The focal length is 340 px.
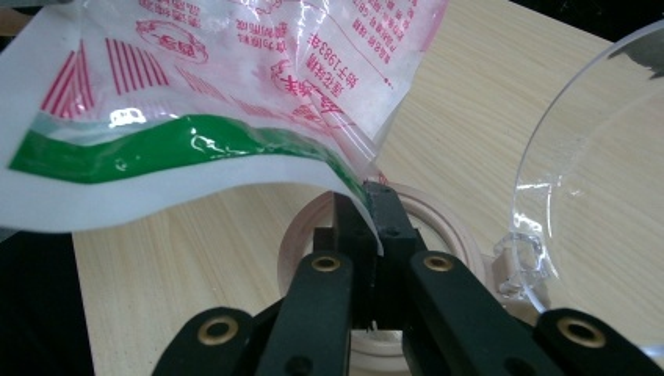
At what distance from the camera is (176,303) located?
215mm

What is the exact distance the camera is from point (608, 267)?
225 mm

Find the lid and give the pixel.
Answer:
(595, 157)

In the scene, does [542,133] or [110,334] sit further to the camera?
[110,334]

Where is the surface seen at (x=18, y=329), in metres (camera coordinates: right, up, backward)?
(-0.281, -0.127, -0.304)

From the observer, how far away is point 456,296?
0.062 metres

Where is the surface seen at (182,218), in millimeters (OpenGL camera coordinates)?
(-113, -23, -257)

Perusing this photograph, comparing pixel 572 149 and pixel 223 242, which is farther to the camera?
pixel 223 242

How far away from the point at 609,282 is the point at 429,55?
0.291 meters

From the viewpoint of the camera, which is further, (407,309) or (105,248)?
(105,248)

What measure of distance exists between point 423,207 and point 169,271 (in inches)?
7.01

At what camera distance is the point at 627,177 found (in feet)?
0.904

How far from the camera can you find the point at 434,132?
0.314 metres

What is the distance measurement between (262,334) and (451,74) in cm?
37.7

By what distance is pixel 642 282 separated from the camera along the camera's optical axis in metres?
0.218

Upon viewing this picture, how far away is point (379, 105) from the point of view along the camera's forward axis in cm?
14.6

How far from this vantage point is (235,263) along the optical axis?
23.2cm
